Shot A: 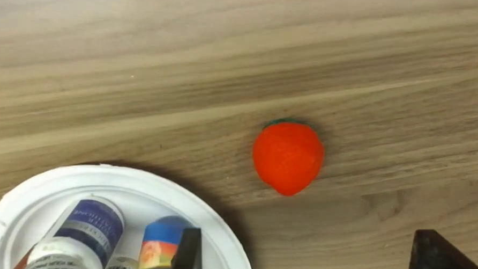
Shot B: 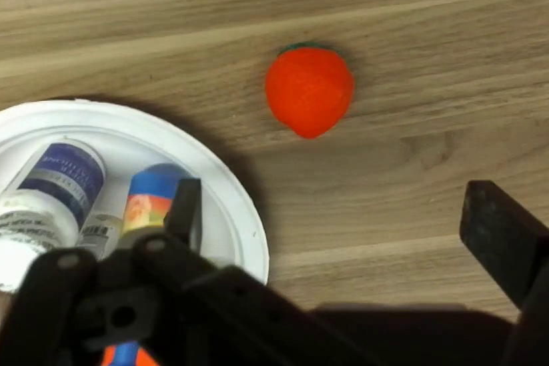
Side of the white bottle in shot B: left.
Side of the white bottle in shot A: left.
